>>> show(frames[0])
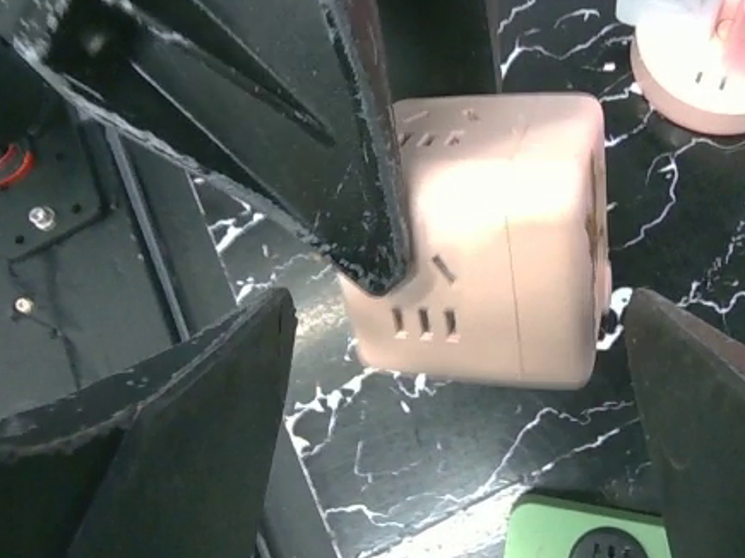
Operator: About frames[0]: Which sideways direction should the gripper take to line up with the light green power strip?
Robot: Right
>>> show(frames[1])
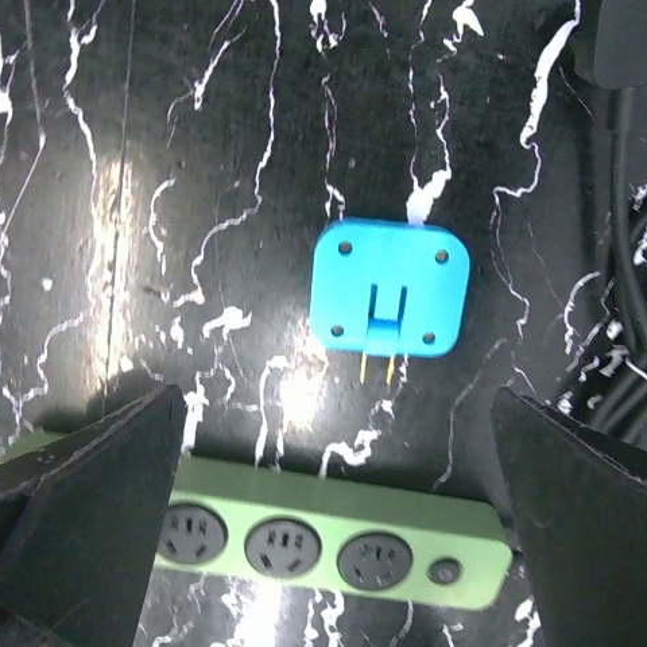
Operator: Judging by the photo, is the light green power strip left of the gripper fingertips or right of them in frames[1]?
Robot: Right
